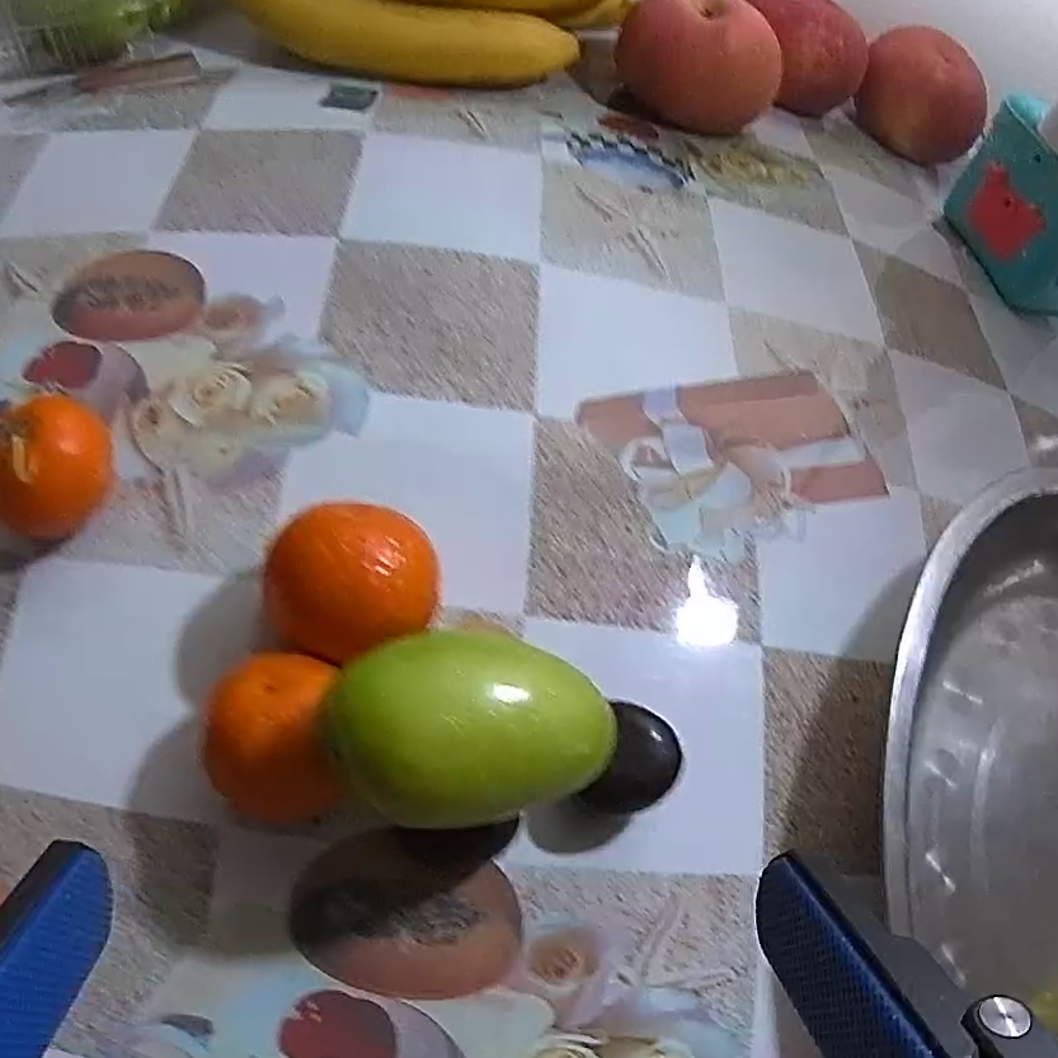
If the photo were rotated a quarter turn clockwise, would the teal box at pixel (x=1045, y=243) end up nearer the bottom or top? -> bottom
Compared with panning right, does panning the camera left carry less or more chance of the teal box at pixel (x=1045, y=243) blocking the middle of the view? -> less
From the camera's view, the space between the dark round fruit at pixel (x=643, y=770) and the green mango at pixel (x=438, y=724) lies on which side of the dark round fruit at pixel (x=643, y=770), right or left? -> left
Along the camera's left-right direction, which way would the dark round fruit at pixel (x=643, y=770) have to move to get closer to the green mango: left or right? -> left
